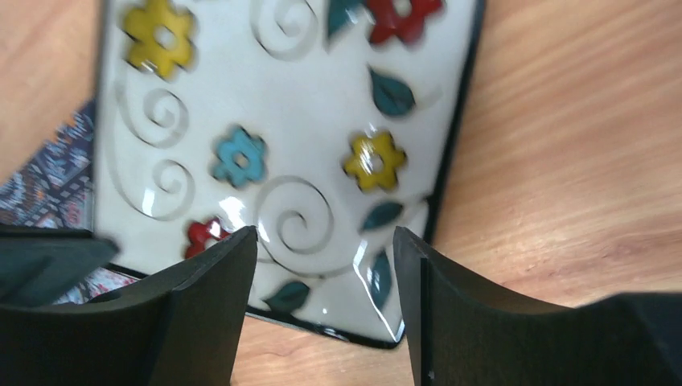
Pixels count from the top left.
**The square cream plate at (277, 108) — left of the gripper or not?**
yep

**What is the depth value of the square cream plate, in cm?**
~19.5 cm

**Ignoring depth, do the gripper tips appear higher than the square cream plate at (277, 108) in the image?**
nope

